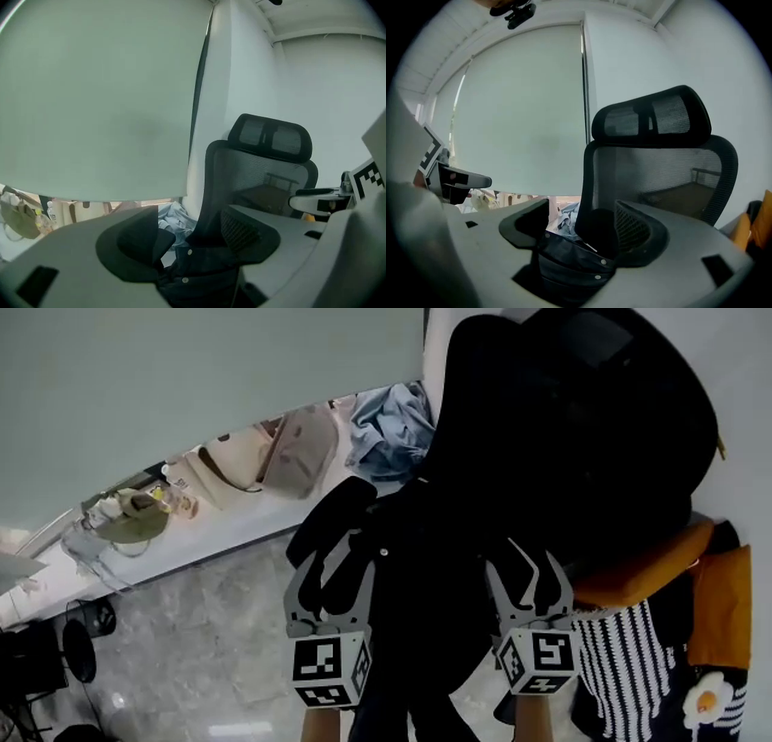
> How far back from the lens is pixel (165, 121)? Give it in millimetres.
548 mm
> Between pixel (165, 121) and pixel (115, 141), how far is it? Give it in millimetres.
277 mm
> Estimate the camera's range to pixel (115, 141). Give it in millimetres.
423 mm
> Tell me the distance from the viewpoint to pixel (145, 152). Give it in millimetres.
514 mm
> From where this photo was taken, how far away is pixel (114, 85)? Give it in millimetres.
369 mm
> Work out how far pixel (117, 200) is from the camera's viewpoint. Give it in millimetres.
443 mm
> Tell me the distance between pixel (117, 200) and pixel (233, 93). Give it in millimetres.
838 mm
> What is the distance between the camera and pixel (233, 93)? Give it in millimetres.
487 mm
